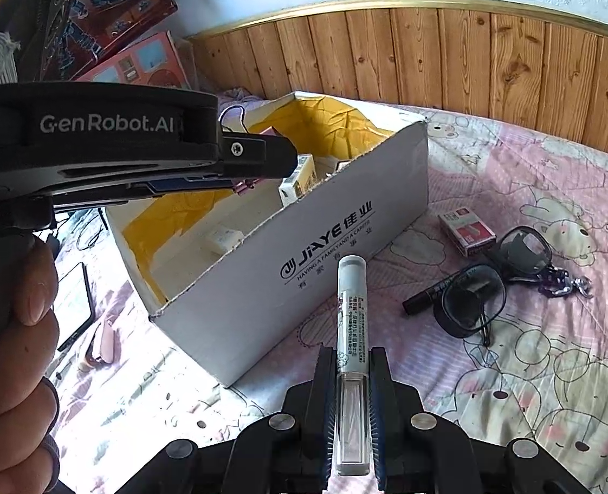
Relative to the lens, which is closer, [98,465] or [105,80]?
[98,465]

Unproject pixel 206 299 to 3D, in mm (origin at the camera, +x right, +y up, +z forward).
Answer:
(-67, -35, 220)

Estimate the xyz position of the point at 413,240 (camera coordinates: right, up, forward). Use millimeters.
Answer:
(119, 8, 350)

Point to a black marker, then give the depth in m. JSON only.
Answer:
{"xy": [432, 295], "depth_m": 0.283}

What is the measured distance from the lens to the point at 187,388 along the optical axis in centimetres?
28.9

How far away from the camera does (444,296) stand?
0.881 feet

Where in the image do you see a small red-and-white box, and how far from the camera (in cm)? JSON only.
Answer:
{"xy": [467, 229], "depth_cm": 31.4}

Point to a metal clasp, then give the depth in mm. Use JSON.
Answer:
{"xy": [567, 281], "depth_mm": 246}

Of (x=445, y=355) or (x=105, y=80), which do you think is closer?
(x=445, y=355)

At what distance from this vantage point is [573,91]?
1.210 feet

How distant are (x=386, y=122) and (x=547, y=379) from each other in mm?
308

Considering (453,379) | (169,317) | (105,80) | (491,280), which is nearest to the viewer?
(169,317)

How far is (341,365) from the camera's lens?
0.110 meters

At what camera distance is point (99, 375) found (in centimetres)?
32.3

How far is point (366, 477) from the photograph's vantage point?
7.72 inches

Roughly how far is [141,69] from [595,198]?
3.317 feet

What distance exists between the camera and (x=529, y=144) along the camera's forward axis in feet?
1.416

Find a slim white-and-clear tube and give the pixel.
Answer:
[351, 337]

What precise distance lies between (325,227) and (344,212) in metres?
0.022

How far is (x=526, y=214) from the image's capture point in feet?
1.098

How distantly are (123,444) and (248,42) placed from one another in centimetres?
82.3
